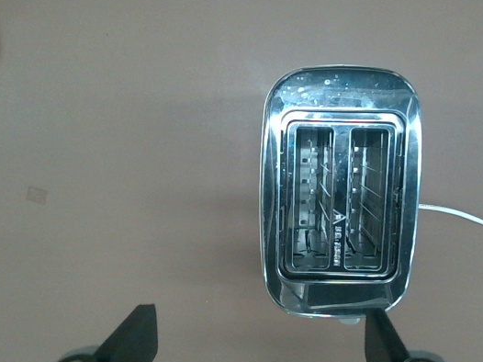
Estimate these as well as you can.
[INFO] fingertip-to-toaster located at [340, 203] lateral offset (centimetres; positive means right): 6.4
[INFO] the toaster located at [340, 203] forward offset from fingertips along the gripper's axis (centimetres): 18.8
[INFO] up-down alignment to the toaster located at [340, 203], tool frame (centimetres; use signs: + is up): 2.1
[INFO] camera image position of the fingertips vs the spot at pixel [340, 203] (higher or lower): lower
